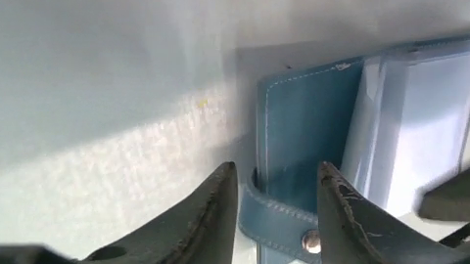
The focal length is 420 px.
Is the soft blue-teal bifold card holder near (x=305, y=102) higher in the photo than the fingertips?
yes

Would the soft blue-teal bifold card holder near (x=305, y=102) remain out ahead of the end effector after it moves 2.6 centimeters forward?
yes

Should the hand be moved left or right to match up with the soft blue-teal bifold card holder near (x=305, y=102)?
right

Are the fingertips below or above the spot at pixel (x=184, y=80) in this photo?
below

